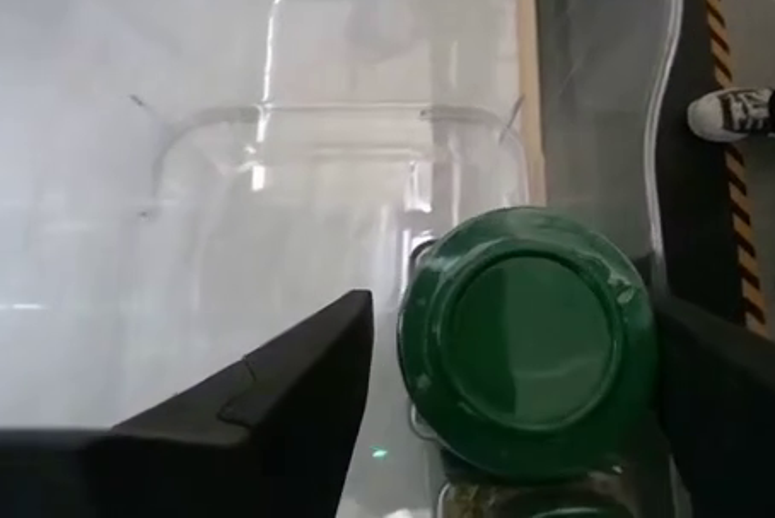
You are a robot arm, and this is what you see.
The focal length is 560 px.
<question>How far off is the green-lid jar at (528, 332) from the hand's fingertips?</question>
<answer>Approx. 1.8 cm</answer>
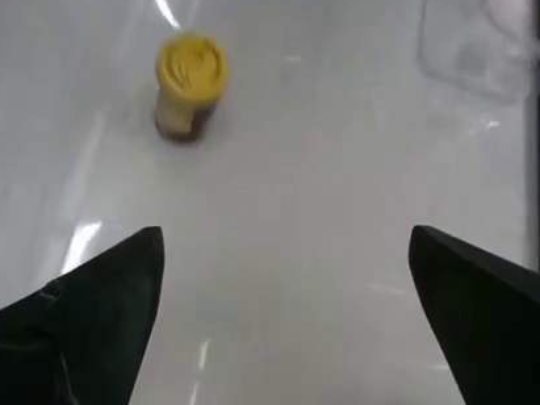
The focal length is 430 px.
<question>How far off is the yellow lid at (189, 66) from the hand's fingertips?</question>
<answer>Approx. 20.6 cm</answer>
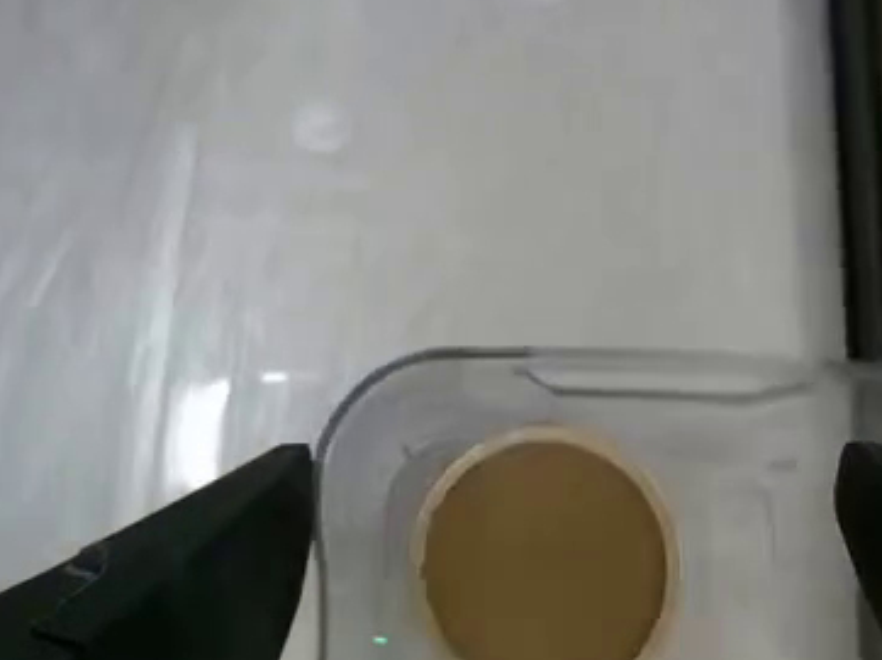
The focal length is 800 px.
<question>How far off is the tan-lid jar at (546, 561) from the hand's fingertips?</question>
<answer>Approx. 6.4 cm</answer>
